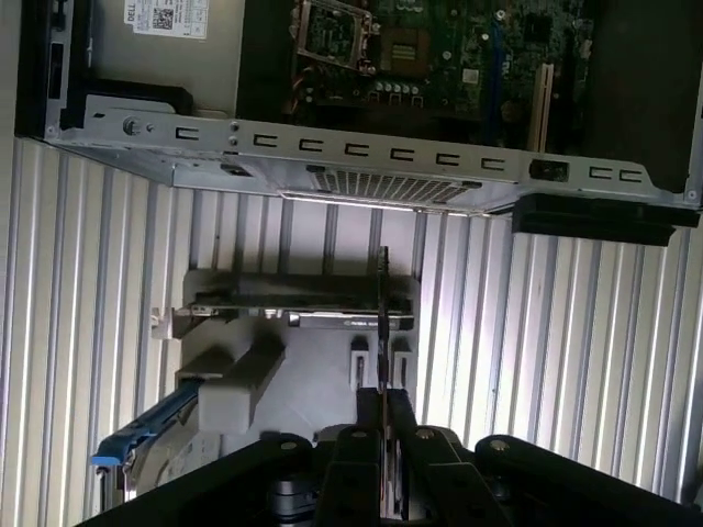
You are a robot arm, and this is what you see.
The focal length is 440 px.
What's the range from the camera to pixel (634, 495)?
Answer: Its depth is about 8.6 cm.
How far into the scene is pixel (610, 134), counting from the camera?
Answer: Close to 32.8 cm.
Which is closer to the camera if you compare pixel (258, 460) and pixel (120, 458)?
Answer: Pixel (258, 460) is nearer the lens.
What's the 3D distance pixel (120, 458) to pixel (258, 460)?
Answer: They're about 16.6 cm apart.
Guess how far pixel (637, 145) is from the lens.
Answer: I'd say 29.0 cm.
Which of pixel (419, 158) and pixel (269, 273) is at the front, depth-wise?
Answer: Pixel (419, 158) is nearer the lens.
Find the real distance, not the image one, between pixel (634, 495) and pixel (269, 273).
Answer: roughly 32.2 cm
